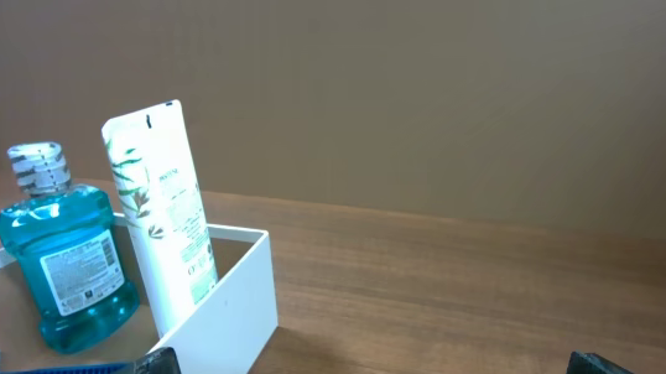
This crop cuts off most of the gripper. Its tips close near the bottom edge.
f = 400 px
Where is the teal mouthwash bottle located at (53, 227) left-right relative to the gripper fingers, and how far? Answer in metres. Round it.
Left: 0.25 metres
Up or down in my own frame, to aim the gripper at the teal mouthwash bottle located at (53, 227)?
Down
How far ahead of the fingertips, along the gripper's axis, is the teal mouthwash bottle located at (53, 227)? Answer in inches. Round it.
8 inches
